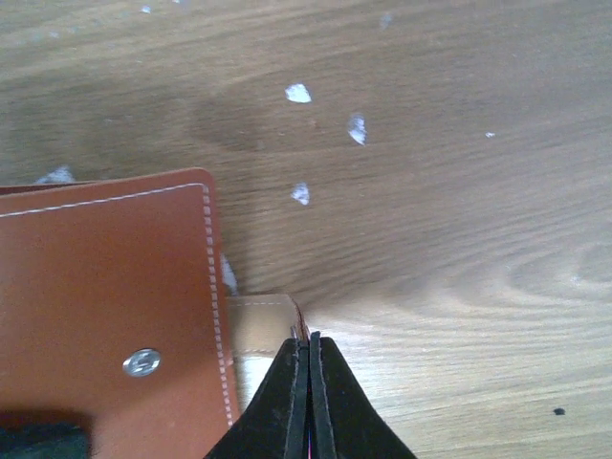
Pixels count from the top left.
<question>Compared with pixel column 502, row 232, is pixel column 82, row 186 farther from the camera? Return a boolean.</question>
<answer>False</answer>
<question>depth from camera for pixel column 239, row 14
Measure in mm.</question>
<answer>113 millimetres.</answer>
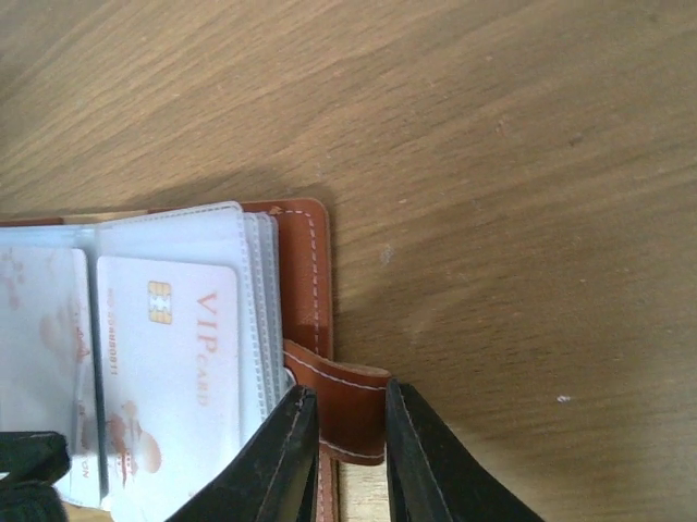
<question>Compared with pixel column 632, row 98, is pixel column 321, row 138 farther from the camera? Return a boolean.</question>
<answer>True</answer>
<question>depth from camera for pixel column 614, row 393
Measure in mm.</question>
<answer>84 millimetres.</answer>
